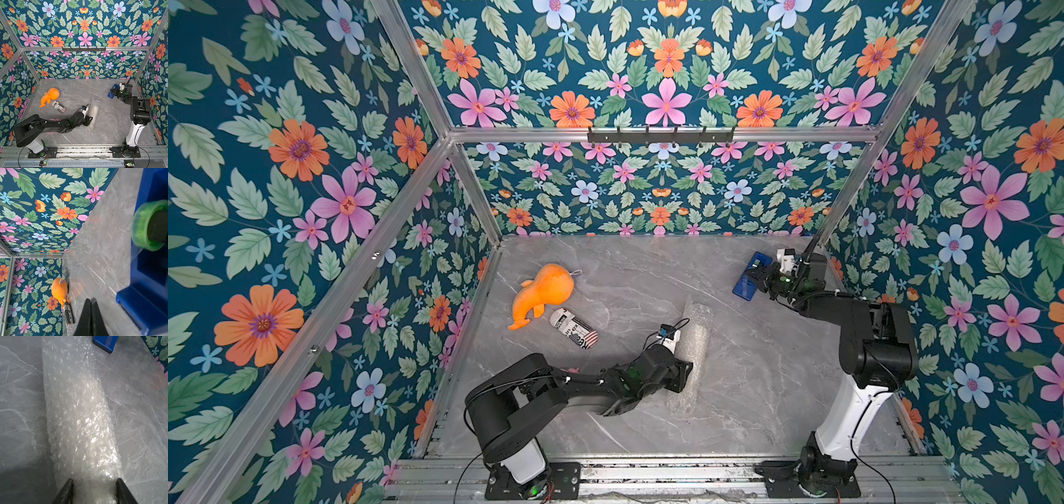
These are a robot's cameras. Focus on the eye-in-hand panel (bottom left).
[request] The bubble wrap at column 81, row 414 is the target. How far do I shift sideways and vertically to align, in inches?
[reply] Left: 0.6 in, then up: 2.1 in.
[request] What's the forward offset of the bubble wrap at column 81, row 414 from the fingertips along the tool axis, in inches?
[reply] 1.3 in.
